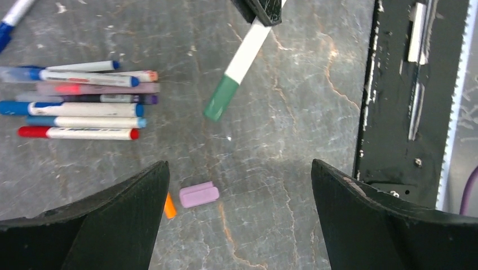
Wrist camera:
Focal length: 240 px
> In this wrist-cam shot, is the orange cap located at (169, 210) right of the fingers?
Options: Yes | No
No
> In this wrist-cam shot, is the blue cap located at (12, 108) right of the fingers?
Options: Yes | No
No
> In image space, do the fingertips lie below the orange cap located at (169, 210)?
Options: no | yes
no
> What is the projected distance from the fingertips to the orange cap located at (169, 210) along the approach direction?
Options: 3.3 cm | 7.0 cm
3.3 cm
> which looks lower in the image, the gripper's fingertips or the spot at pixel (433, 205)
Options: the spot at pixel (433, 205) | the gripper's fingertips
the spot at pixel (433, 205)
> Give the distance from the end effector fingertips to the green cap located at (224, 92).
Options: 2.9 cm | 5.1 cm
5.1 cm
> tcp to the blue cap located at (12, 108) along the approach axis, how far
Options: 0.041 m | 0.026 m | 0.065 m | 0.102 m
0.102 m
